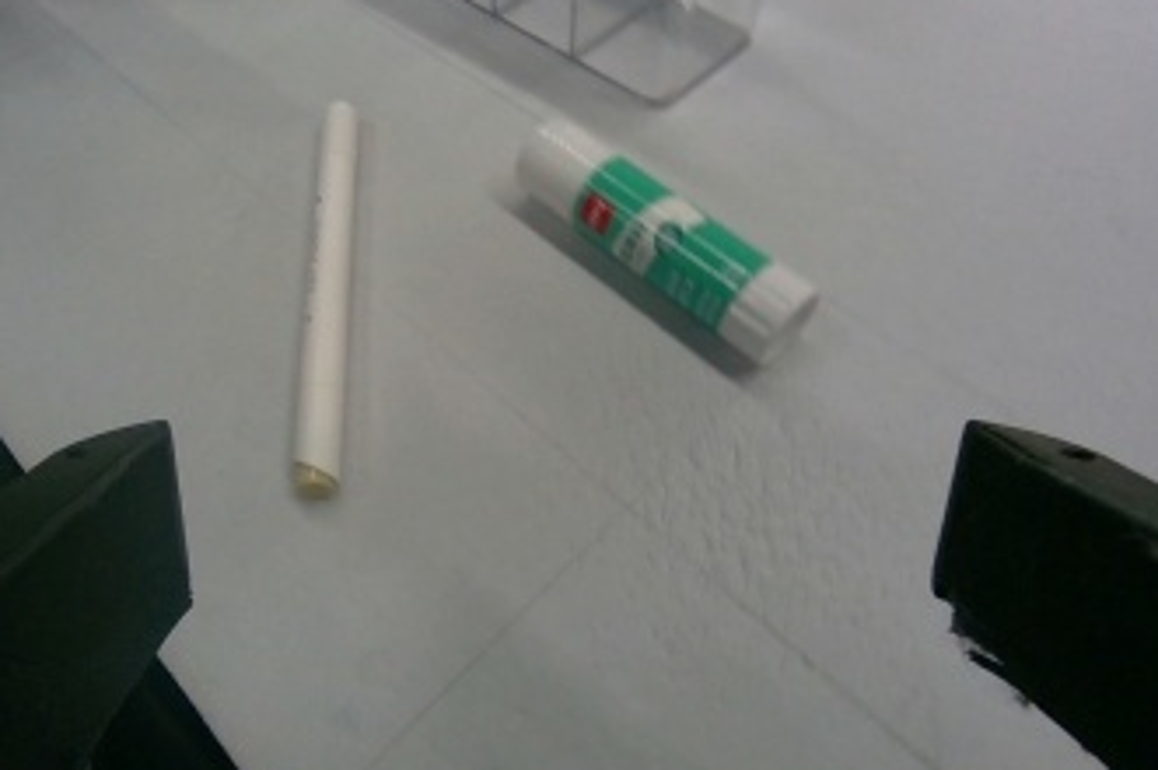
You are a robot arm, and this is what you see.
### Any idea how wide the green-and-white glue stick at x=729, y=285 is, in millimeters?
In reality, the green-and-white glue stick at x=729, y=285 is 22 millimeters wide.

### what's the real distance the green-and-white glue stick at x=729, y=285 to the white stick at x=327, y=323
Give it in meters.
Going straight from the green-and-white glue stick at x=729, y=285 to the white stick at x=327, y=323 covers 0.112 meters.

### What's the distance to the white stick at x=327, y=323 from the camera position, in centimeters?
Looking through the camera, the white stick at x=327, y=323 is about 21.9 centimeters away.

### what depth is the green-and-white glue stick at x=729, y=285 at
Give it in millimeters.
From where the picture was taken, the green-and-white glue stick at x=729, y=285 is about 202 millimeters away.

